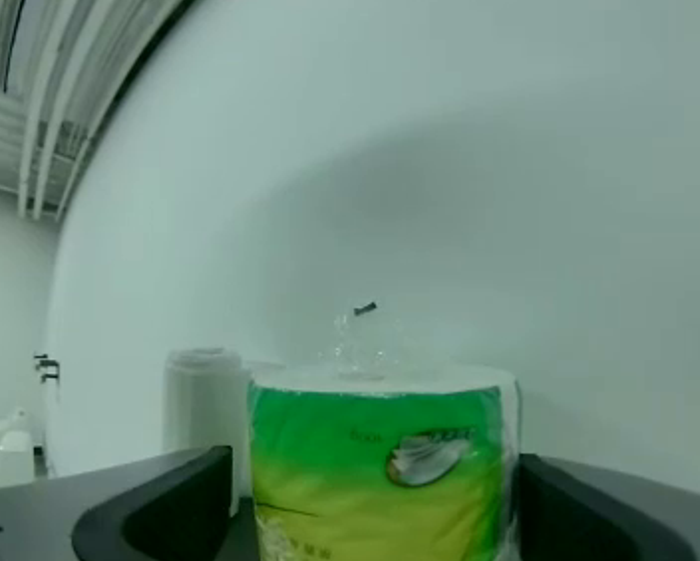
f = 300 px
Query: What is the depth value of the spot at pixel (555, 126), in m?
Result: approx. 0.117 metres
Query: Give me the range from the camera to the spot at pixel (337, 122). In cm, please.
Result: approx. 20.3 centimetres
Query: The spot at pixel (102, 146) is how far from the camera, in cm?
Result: approx. 134.6 centimetres
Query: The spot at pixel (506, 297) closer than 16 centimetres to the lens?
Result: yep
